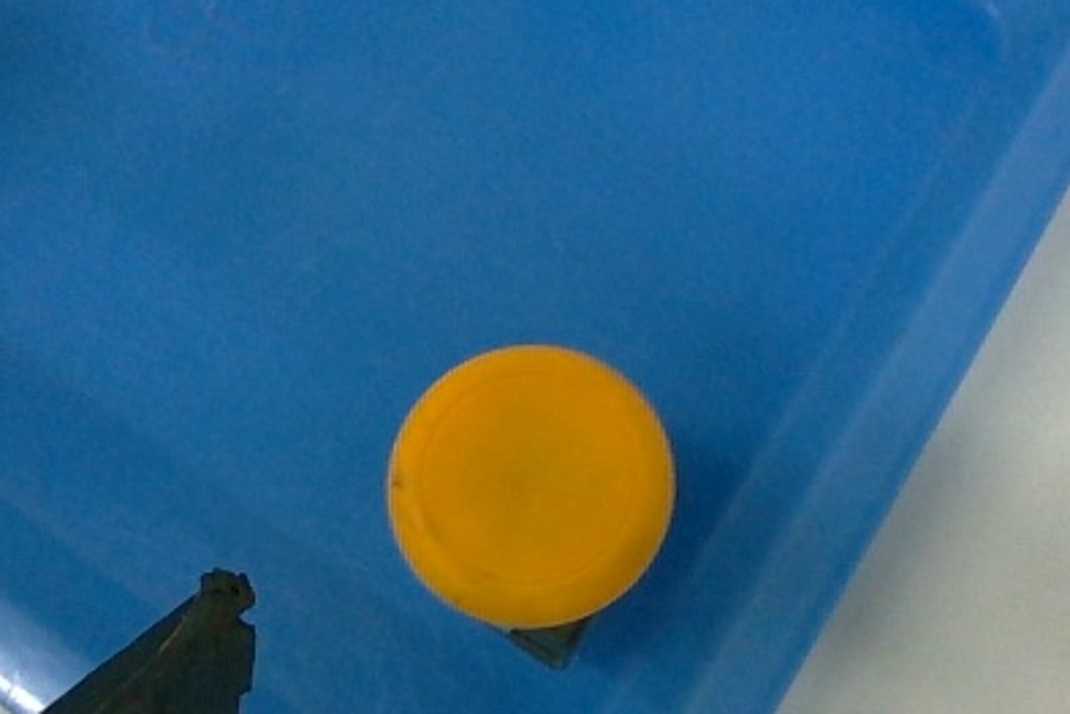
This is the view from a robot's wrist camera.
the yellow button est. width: 39 mm
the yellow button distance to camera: 146 mm
